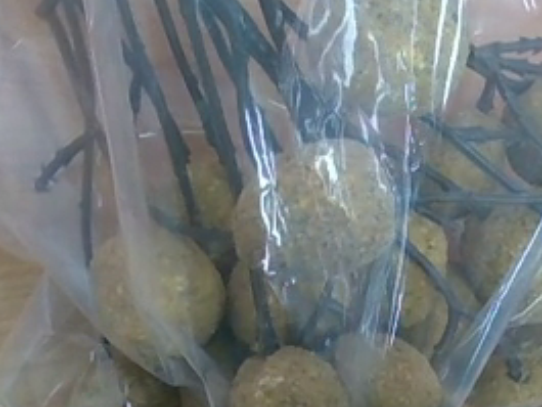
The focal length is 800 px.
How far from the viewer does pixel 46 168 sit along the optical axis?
0.162m

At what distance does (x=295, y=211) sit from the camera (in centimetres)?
12.4

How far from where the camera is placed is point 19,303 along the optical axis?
155 millimetres

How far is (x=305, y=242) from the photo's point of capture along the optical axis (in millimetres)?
124

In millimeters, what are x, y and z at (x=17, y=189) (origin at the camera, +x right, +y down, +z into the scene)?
(-49, -2, 160)

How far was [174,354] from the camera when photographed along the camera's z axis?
5.15 inches

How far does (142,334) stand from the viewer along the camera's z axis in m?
0.132

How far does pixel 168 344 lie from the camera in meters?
0.130

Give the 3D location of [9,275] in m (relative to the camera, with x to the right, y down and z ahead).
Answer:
(-0.049, 0.014, 0.155)

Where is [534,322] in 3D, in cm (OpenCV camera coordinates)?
(4.7, 2.1, 13.7)

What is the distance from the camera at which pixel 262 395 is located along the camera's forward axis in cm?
11.8

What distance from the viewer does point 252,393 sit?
119 mm
